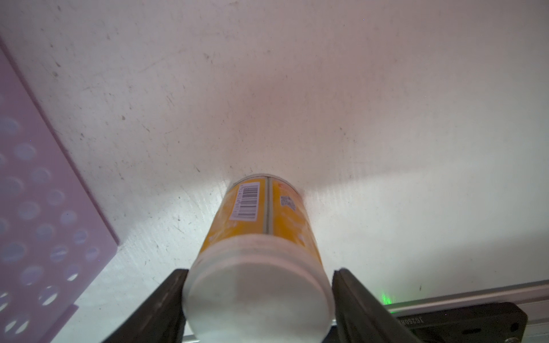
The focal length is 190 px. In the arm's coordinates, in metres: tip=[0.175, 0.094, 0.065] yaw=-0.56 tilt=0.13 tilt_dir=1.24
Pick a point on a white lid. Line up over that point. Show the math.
White lid: pixel (258, 297)
Where the gripper would land: (266, 280)
Gap right in the picture: about -0.003 m
Gap up in the picture: about 0.007 m, after correcting for the viewing angle (in raw pixels, the point is below the landing spot)
Picture right, in the arm's axes = (cos(yaw), sin(yaw)) = (cos(-0.56), sin(-0.56)) = (0.847, -0.531)
Picture up, in the arm's axes = (-sin(yaw), cos(yaw)) = (0.531, 0.847)
Move = gap right * picture right + gap up * picture up = -0.003 * (0.847, -0.531) + 0.007 * (0.531, 0.847) = (0.001, 0.008) m
Goal = tip + move = (0.175, 0.094) + (0.001, 0.008) = (0.176, 0.102) m
Distance to move = sqrt(0.001^2 + 0.008^2) = 0.008 m
Already lined up (within 0.02 m)? 0.008 < 0.02, so yes
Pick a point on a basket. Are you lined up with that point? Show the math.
Basket: pixel (44, 207)
Where the gripper would land: (266, 280)
Gap right in the picture: about -0.140 m
Gap up in the picture: about 0.018 m
Picture right, in the arm's axes = (cos(yaw), sin(yaw)) = (cos(-0.56), sin(-0.56)) = (0.847, -0.531)
Picture up, in the arm's axes = (-sin(yaw), cos(yaw)) = (0.531, 0.847)
Move = gap right * picture right + gap up * picture up = -0.140 * (0.847, -0.531) + 0.018 * (0.531, 0.847) = (-0.109, 0.090) m
Goal = tip + move = (0.175, 0.094) + (-0.109, 0.090) = (0.066, 0.184) m
Distance to move = sqrt((-0.109)^2 + 0.090^2) = 0.141 m
Lined up (within 0.02 m)? 0.141 >= 0.02, so no
